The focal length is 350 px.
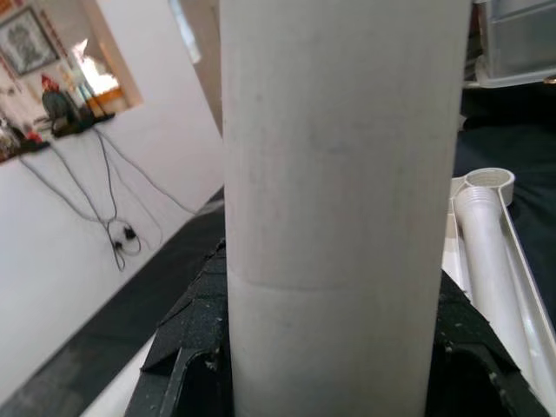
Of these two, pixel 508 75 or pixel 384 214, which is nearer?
pixel 384 214

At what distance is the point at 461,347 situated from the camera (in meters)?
0.062

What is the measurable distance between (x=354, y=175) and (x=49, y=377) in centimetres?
53.5

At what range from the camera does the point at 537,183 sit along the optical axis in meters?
0.474

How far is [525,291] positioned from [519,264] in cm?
3.5

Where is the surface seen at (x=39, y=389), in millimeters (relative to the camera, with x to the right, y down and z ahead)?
(-287, 222, 426)

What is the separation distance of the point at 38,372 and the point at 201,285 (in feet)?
1.697

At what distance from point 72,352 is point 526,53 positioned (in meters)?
0.819

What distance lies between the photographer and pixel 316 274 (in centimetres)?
5.2

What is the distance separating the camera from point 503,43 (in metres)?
0.581

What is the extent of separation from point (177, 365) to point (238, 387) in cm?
1.2

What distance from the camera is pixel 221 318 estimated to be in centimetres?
6.6

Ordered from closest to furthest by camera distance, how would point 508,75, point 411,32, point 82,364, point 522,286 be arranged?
point 411,32, point 522,286, point 82,364, point 508,75

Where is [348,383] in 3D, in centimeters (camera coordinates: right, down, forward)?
(1.1, 2.8, 5.5)

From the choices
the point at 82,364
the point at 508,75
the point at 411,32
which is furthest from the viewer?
the point at 508,75

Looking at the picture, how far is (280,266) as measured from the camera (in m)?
0.053

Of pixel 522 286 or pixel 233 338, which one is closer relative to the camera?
pixel 233 338

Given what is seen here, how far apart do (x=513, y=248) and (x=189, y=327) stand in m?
0.383

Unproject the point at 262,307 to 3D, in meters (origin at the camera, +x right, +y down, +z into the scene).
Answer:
(-0.002, 0.016, 0.055)

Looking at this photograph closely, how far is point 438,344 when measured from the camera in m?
0.063

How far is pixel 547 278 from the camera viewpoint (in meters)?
0.339

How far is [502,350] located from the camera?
0.062 meters

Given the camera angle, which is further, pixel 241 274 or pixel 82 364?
pixel 82 364
